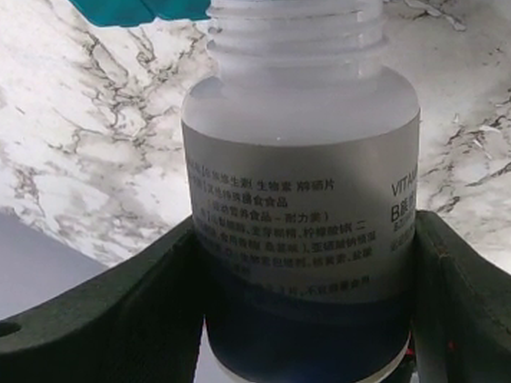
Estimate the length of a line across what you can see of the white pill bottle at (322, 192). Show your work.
True size ≈ 4.6 cm
Edge pixels: (191, 192), (415, 192)
Size in pixels = 415 - 191 = 224 px
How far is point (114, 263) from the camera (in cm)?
55.2
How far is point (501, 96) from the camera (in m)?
0.17
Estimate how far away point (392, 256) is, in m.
0.12
